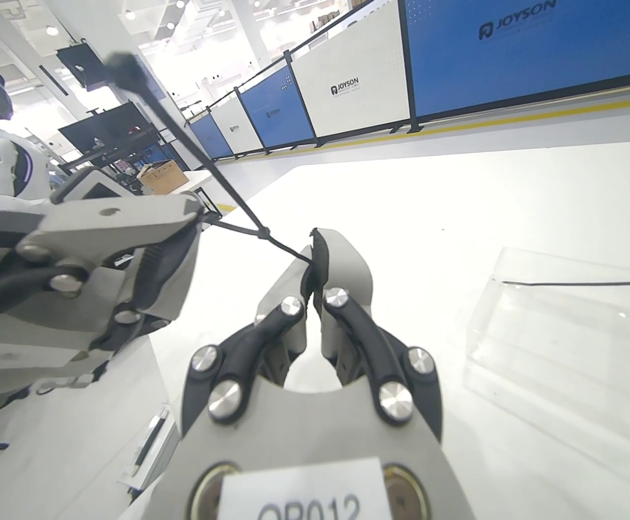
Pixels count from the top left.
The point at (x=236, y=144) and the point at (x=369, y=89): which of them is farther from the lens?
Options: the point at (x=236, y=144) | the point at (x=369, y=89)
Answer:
the point at (x=236, y=144)
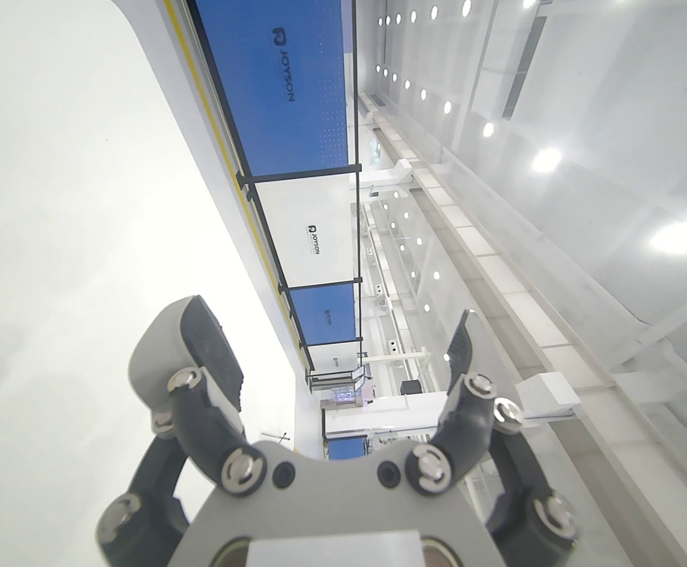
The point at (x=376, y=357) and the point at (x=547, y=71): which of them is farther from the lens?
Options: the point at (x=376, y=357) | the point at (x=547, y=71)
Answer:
the point at (x=376, y=357)
